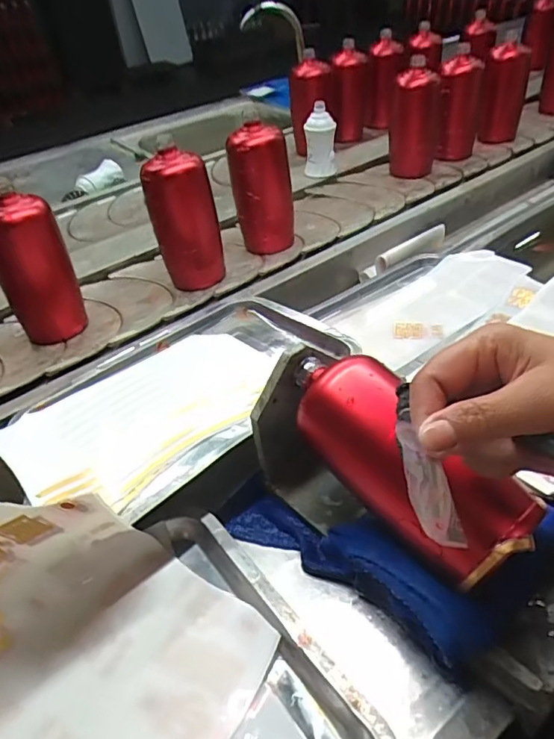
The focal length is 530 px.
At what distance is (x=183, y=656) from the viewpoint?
358mm

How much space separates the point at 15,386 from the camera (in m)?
0.590

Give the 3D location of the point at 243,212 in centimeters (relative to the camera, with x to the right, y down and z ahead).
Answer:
(-4.9, -23.0, 77.9)

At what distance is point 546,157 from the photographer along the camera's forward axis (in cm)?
99.1

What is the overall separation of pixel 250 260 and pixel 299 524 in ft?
1.503

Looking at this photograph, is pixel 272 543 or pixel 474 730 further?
pixel 272 543

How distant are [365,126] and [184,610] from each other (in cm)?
131.3

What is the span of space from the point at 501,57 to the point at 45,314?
969 millimetres

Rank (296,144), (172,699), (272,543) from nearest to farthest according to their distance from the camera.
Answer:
1. (172,699)
2. (272,543)
3. (296,144)

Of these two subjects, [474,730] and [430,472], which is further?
[474,730]

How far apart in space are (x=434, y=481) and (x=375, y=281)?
499 millimetres

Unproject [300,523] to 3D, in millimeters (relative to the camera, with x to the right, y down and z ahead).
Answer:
(19, 125, 432)

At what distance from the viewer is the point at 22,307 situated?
2.108 feet

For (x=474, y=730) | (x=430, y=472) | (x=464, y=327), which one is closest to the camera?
(x=430, y=472)

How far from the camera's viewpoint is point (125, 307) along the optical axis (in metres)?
0.729

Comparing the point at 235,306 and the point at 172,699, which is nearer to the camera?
the point at 172,699

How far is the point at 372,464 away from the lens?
0.359 m

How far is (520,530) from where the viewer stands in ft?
1.004

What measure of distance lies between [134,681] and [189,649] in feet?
0.128

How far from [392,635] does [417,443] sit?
0.175 meters

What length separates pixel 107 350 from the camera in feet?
2.060

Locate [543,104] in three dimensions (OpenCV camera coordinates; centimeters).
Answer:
(59.4, -59.0, 118.6)

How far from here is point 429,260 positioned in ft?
2.440
